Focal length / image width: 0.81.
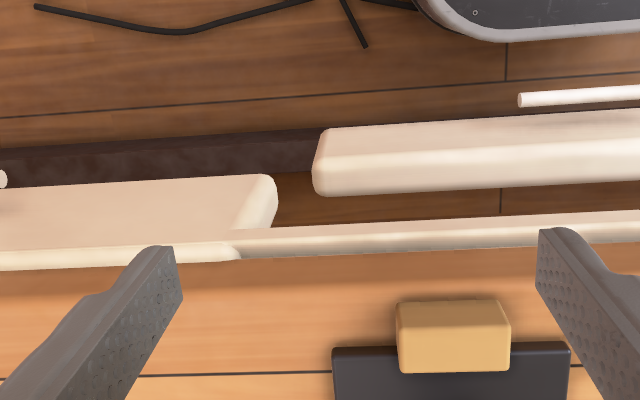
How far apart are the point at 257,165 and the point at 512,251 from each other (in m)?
0.656

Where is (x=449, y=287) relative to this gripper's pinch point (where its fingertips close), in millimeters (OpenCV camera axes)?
(66, 31, 143)

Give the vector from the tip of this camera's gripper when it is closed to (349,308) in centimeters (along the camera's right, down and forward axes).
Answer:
(0.8, 4.5, 15.0)

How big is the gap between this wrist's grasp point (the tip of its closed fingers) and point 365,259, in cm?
17.9

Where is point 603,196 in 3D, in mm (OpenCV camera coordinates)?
(554, -7, 1019)

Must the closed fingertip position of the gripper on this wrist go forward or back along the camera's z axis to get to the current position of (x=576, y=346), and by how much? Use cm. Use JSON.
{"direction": "back", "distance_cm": 3.3}

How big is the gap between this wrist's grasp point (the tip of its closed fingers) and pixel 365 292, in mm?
152

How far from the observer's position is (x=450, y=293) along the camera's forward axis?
1.000 feet

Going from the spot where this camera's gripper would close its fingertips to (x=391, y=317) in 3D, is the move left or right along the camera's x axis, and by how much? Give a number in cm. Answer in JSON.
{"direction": "right", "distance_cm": 3.3}

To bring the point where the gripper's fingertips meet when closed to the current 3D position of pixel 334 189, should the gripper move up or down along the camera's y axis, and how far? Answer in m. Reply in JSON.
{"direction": "up", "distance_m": 0.031}

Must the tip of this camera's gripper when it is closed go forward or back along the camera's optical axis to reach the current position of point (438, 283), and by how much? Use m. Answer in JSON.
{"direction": "forward", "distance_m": 0.144}

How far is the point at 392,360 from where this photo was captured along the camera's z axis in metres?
0.309

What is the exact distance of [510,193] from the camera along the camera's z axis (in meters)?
1.029

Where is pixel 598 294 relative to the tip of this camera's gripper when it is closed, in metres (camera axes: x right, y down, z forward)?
(0.053, 0.001, -0.044)

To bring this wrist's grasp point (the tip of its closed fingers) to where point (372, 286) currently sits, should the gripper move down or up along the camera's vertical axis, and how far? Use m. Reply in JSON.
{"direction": "down", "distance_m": 0.031}

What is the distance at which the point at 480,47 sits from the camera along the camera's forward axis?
0.937 metres

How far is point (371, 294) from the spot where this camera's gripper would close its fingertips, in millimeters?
152

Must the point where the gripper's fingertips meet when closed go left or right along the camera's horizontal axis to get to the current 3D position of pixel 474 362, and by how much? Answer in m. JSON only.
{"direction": "right", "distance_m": 0.074}

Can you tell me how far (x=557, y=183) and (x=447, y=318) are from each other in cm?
30.7

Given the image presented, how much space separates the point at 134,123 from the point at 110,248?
721mm
